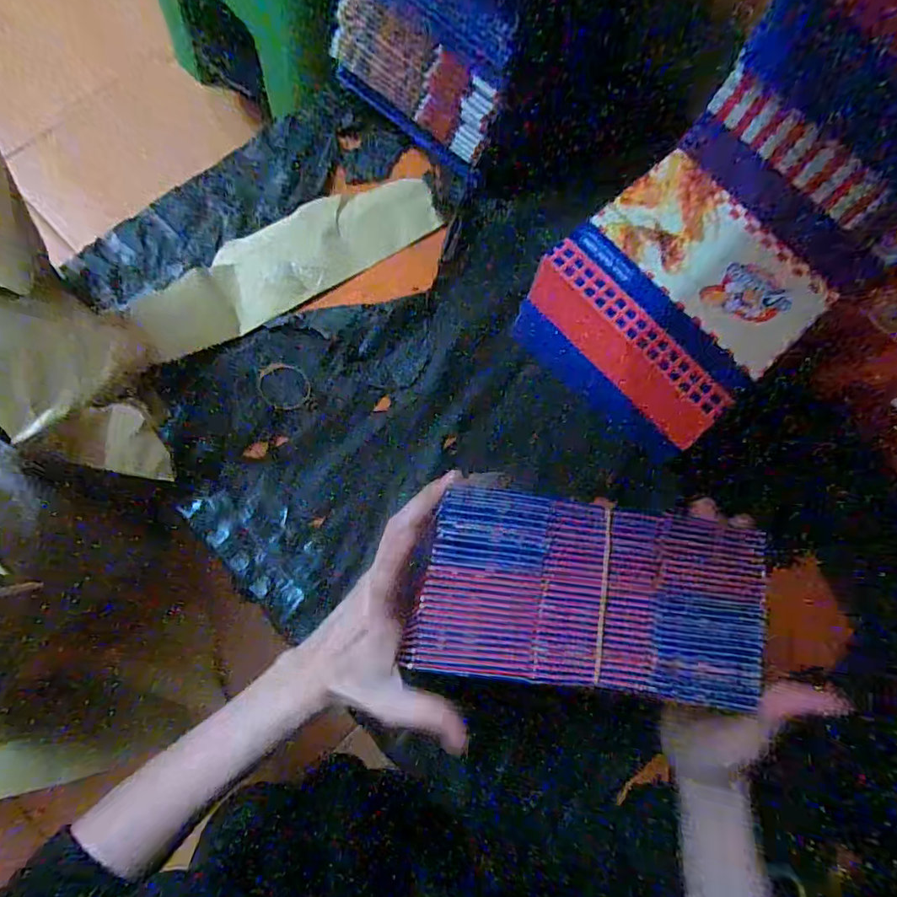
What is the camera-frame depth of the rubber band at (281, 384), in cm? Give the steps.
Edges: (258, 388), (311, 388)
Real size across the view ≈ 4.4 cm
Apparent size = 311 - 258 = 53 px
Focal length ≈ 520 px
Depth = focal length · real size / apparent size = 520 · 4.4 / 53 = 43.2 cm
